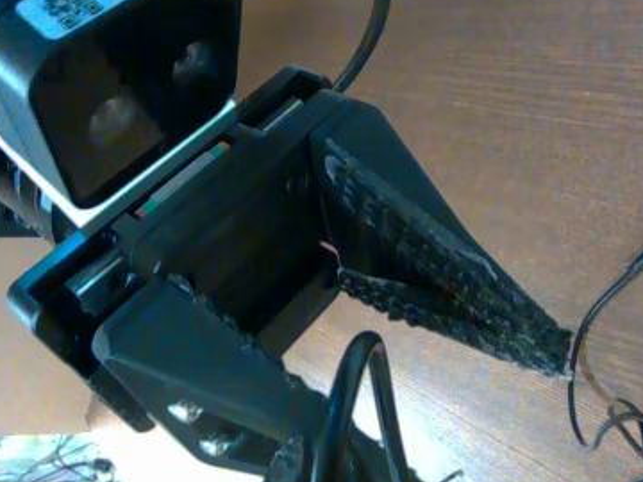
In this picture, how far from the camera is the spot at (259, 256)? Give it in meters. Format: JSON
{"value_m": 0.159}

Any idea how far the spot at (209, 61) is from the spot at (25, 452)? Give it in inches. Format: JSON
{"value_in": 107.4}

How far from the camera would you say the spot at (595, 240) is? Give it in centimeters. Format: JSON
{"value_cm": 38.5}

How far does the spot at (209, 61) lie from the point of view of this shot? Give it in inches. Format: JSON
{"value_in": 4.6}

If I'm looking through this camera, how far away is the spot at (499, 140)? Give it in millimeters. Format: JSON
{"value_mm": 458}

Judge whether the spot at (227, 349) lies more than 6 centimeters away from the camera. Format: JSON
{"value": true}

